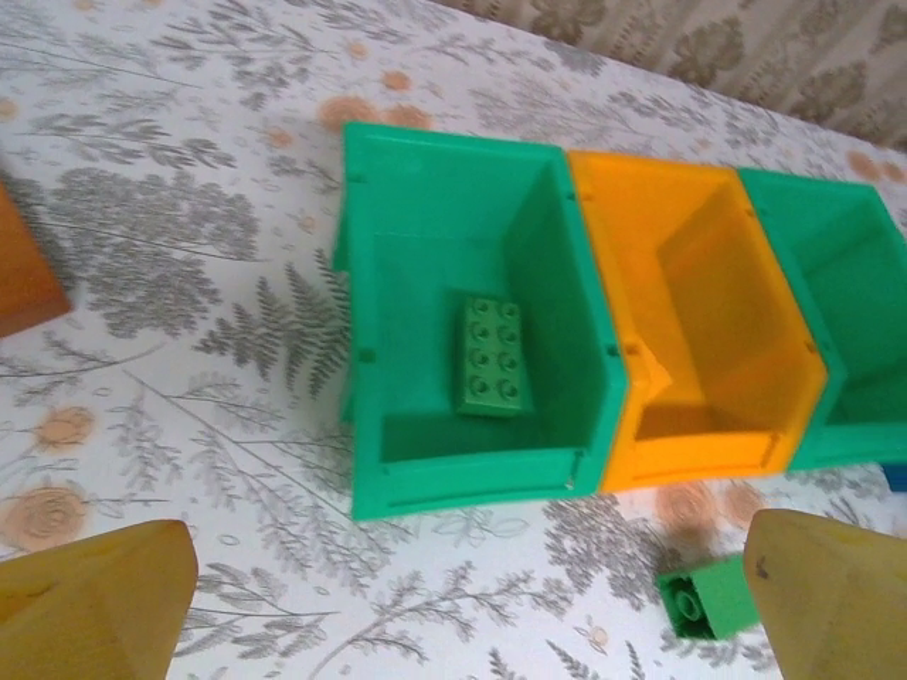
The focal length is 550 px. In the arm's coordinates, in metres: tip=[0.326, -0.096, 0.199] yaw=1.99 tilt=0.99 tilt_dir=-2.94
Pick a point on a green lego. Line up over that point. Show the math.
Green lego: at (707, 595)
Where the gripper would land: (342, 606)
Gap right in the image ≈ 0.171 m
Gap up in the image ≈ 0.004 m
Image right, in the arm's axes = (cos(yaw), sin(yaw)) = (cos(1.99), sin(1.99)) = (-0.407, 0.913)
Image up, in the arm's axes = (-sin(yaw), cos(yaw)) = (-0.913, -0.407)
Move = gap right × image right + gap up × image up = 0.171 × (-0.407, 0.913) + 0.004 × (-0.913, -0.407) = (-0.073, 0.154) m
New position = tip + move = (0.326, -0.096) + (-0.073, 0.154) = (0.253, 0.058) m
Length of the move = √((-0.073)² + 0.154²) = 0.170 m
Already lined up (within 0.02 m)? 0.170 ≥ 0.02, so no
